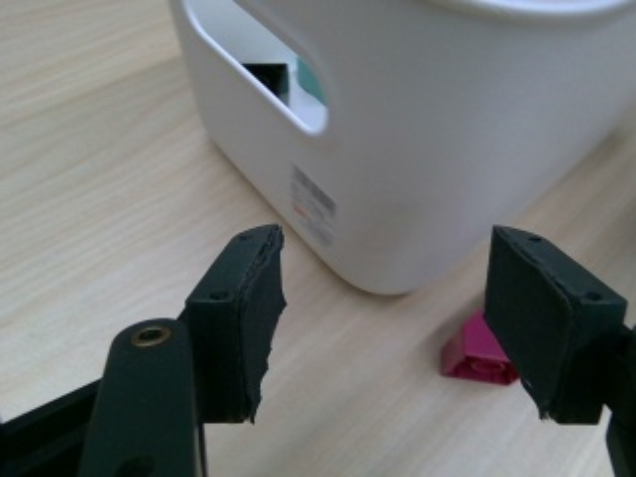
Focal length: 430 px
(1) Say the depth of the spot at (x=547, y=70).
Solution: Approximately 0.100 m.
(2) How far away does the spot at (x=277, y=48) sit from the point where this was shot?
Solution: Approximately 0.265 m.
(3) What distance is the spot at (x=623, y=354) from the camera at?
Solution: Approximately 0.067 m.
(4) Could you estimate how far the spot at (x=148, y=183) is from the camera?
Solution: Approximately 0.237 m.
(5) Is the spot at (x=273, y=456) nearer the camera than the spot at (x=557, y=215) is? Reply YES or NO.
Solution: YES.
